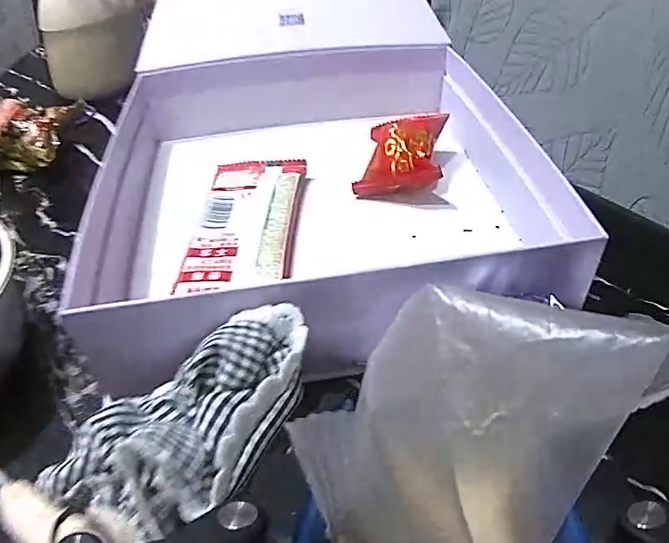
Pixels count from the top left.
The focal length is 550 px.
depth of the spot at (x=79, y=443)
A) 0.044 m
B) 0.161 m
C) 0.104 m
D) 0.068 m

B

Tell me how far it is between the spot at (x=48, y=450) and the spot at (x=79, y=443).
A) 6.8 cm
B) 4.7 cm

A

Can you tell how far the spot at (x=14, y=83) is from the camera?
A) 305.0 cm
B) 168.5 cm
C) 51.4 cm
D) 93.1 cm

C

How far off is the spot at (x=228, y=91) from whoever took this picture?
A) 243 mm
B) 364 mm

B

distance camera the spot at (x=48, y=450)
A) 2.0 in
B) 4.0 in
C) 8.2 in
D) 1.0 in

C

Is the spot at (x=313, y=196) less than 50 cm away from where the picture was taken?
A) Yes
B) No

A

